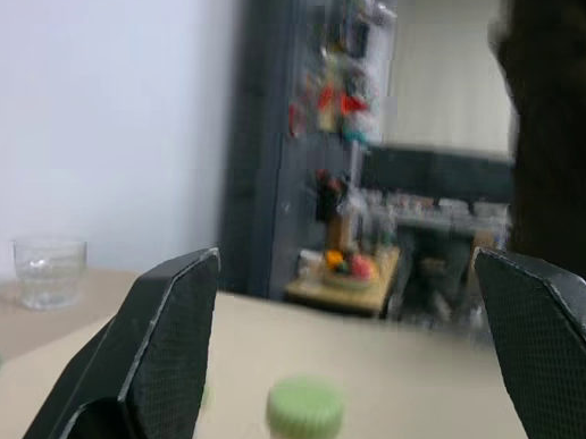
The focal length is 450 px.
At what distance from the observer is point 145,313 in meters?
0.070

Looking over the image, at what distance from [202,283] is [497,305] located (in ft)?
0.200

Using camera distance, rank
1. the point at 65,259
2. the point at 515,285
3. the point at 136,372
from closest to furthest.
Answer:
the point at 136,372, the point at 515,285, the point at 65,259

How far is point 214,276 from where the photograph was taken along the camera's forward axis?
0.100m

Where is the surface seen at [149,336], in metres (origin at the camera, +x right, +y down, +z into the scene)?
(-0.021, 0.017, 0.066)

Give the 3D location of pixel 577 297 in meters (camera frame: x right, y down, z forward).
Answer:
(0.045, 0.013, 0.069)

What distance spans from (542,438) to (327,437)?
13.3 cm

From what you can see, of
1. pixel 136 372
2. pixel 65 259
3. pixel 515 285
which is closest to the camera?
pixel 136 372

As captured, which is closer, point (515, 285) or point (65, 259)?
point (515, 285)

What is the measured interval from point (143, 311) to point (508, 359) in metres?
0.069

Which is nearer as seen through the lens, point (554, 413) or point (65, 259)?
point (554, 413)

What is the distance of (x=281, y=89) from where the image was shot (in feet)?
3.787

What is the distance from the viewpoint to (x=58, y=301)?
1.964ft

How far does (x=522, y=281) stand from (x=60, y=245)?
631mm

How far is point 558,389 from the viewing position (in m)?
0.068

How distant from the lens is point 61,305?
601mm

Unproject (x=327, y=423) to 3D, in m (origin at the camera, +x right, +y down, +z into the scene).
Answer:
(0.015, 0.087, 0.188)

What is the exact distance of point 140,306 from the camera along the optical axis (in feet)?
0.234

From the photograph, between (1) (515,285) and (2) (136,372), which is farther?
(1) (515,285)

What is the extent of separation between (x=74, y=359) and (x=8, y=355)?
48.6 centimetres

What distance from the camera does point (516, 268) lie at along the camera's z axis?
8.3cm

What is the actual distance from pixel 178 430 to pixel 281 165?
3.720 feet

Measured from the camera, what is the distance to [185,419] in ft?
0.255
